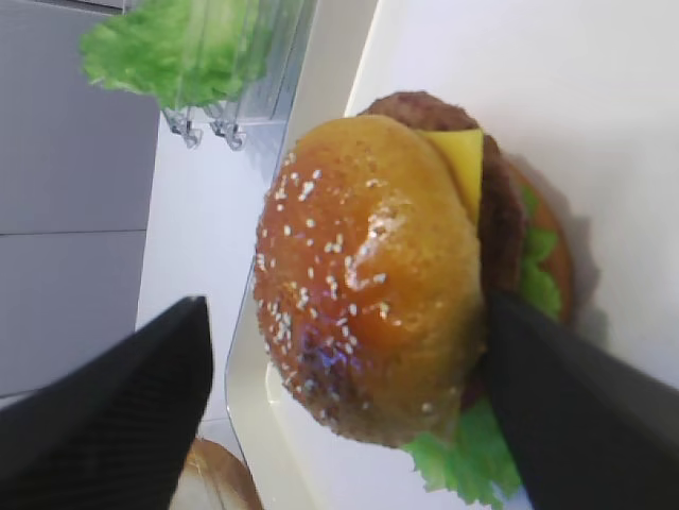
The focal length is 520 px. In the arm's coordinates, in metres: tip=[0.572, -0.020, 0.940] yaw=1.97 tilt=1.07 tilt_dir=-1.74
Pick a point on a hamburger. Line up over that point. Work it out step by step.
Hamburger: at (371, 276)
Spot straight below the gripper: (344, 350)
Gap right in the image ≈ 0.012 m
Gap up in the image ≈ 0.016 m
Image right, in the arm's axes = (cos(yaw), sin(yaw)) = (cos(1.97), sin(1.97)) = (-0.389, 0.921)
Image up, in the arm's axes = (-sin(yaw), cos(yaw)) = (-0.921, -0.389)
Move = gap right × image right + gap up × image up = 0.012 × (-0.389, 0.921) + 0.016 × (-0.921, -0.389) = (-0.019, 0.005) m
Goal = tip + move = (0.572, -0.020) + (-0.019, 0.005) = (0.553, -0.015) m
Distance to move = √((-0.019)² + 0.005²) = 0.01965 m
Lined up already (within 0.02 m)? 0.01965 < 0.02, so yes
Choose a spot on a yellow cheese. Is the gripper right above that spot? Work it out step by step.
Yellow cheese: at (464, 164)
Spot straight below the gripper: (344, 350)
Gap right in the image ≈ 0.016 m
Gap up in the image ≈ 0.044 m
Image right, in the arm's axes = (cos(yaw), sin(yaw)) = (cos(1.97), sin(1.97)) = (-0.389, 0.921)
Image up, in the arm's axes = (-sin(yaw), cos(yaw)) = (-0.921, -0.389)
Move = gap right × image right + gap up × image up = 0.016 × (-0.389, 0.921) + 0.044 × (-0.921, -0.389) = (-0.047, -0.002) m
Goal = tip + move = (0.572, -0.020) + (-0.047, -0.002) = (0.525, -0.022) m
Distance to move = √((-0.047)² + (-0.002)²) = 0.047 m
Lined up (within 0.02 m)? 0.047 ≥ 0.02, so no
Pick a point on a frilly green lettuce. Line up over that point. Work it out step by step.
Frilly green lettuce: at (472, 458)
Spot straight below the gripper: (344, 350)
Gap right in the image ≈ -0.018 m (as if seen from straight overhead; perspective puts the point's pixel right of the landing spot)
Gap up in the image ≈ -0.038 m
Image right, in the arm's axes = (cos(yaw), sin(yaw)) = (cos(1.97), sin(1.97)) = (-0.389, 0.921)
Image up, in the arm's axes = (-sin(yaw), cos(yaw)) = (-0.921, -0.389)
Move = gap right × image right + gap up × image up = -0.018 × (-0.389, 0.921) + (-0.038) × (-0.921, -0.389) = (0.042, -0.002) m
Goal = tip + move = (0.572, -0.020) + (0.042, -0.002) = (0.614, -0.022) m
Distance to move = √(0.042² + (-0.002)²) = 0.042 m
Lined up already (within 0.02 m)? 0.042 ≥ 0.02, so no
